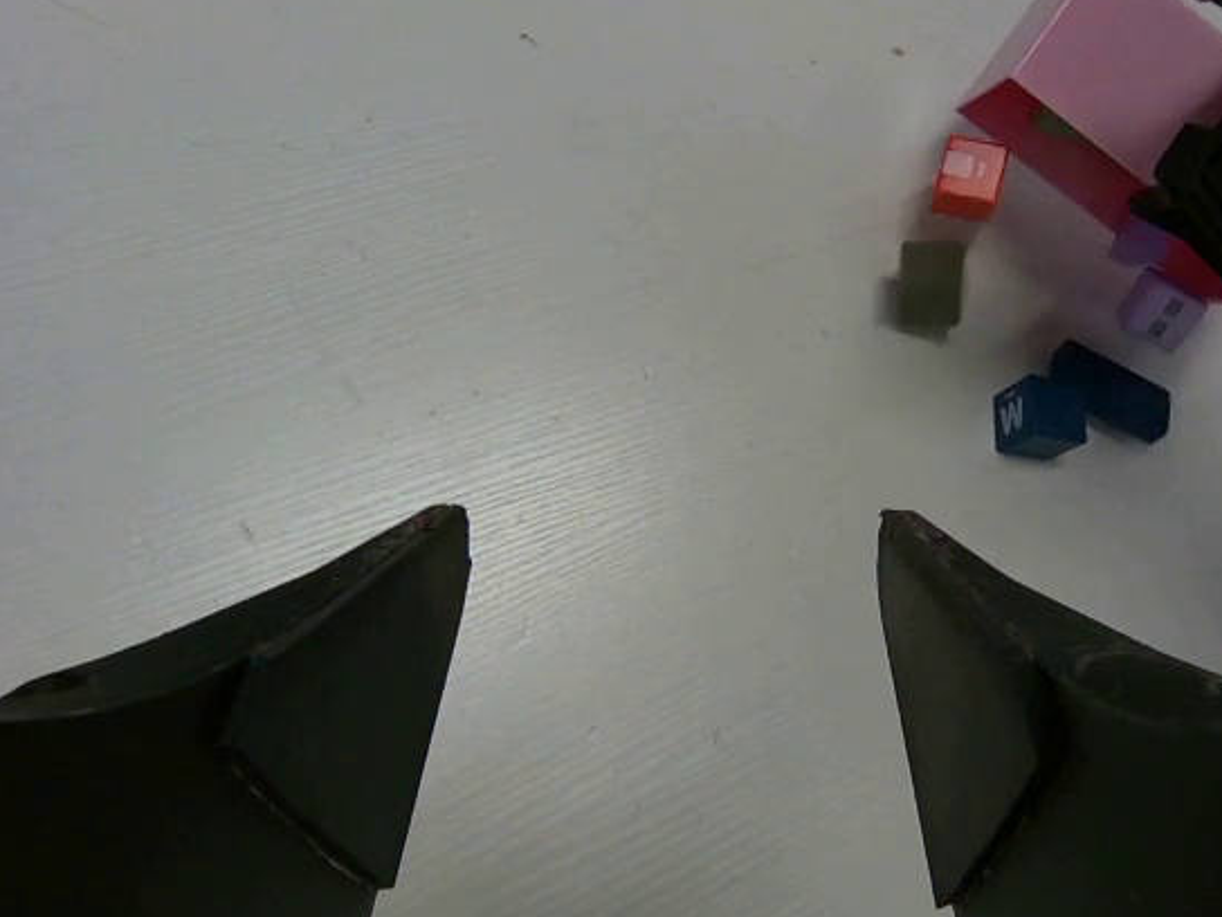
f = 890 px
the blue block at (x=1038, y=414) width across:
4.0 cm.
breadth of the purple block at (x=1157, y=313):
3.7 cm.
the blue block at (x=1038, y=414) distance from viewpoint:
40.1 cm.
